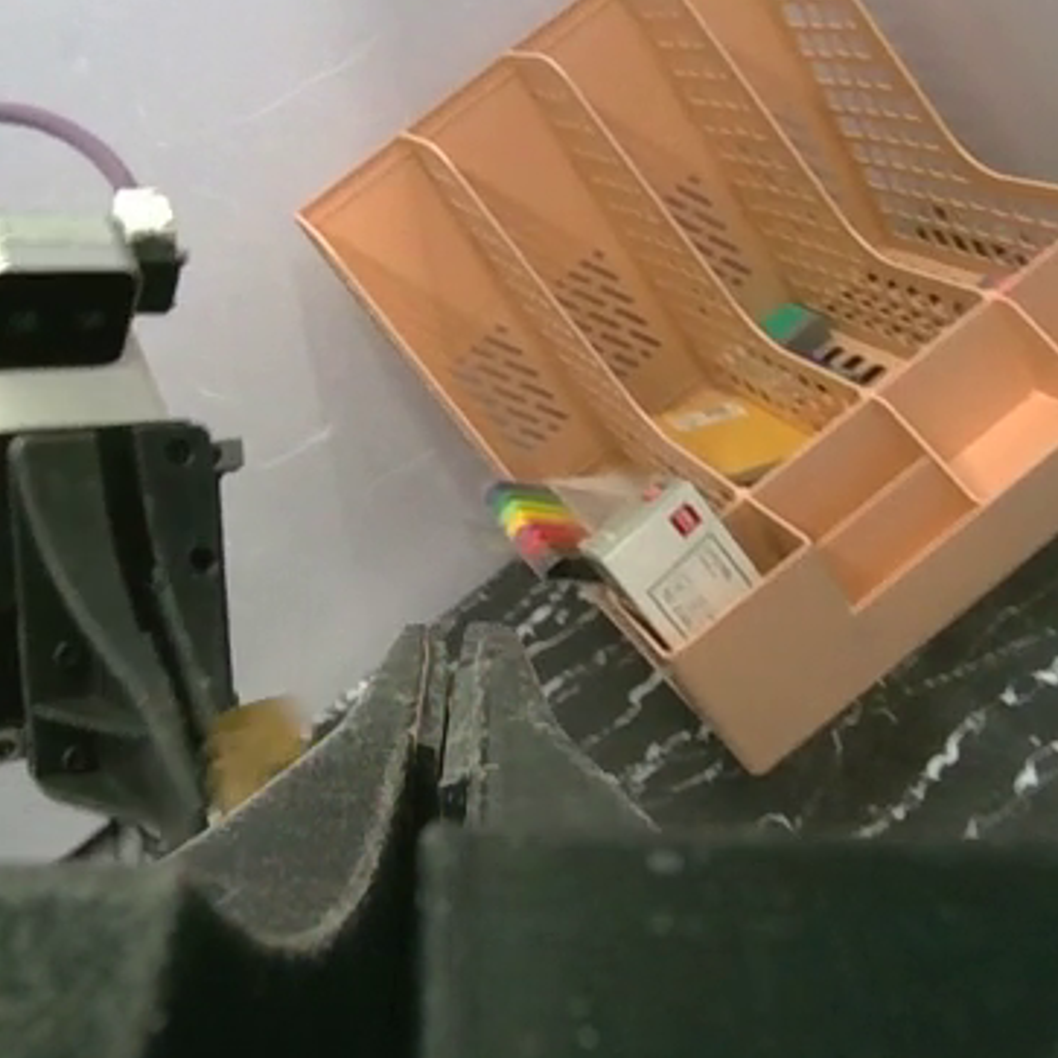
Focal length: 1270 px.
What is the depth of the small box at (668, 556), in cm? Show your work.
True size ≈ 6.3 cm
Opposite edges: (632, 511), (715, 615)
Apparent size = √((715 - 632)² + (615 - 511)²) = 133 px
Depth = focal length × true size / apparent size = 1270 × 6.3 / 133 = 60.2 cm
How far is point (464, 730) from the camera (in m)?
0.107
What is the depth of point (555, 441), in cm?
85.6
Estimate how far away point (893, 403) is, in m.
0.622
